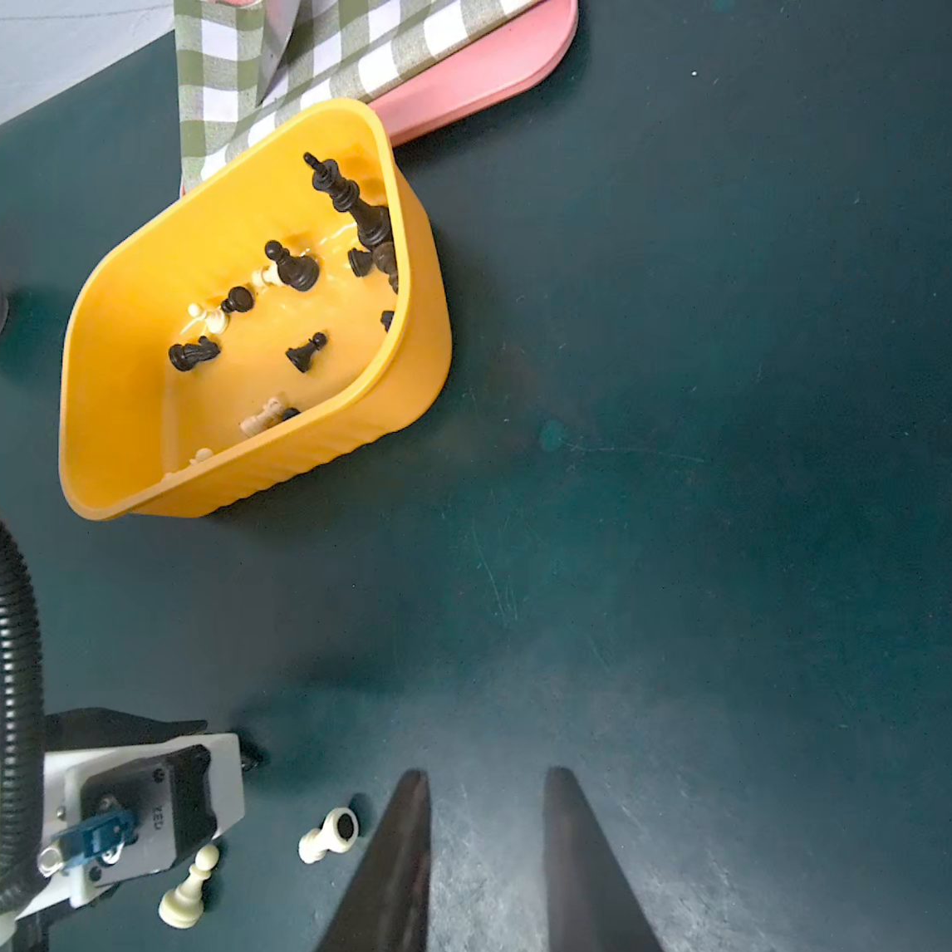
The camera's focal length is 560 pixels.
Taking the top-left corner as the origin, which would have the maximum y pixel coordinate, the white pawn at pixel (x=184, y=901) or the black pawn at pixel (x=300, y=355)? the white pawn
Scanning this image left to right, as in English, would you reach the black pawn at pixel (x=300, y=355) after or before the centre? before
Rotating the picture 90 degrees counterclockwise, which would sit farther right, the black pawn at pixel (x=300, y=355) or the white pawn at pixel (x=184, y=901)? the white pawn
